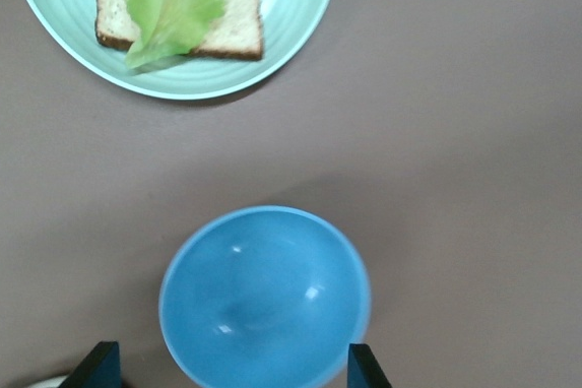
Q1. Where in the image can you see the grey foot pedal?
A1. I don't see the grey foot pedal anywhere in the frame.

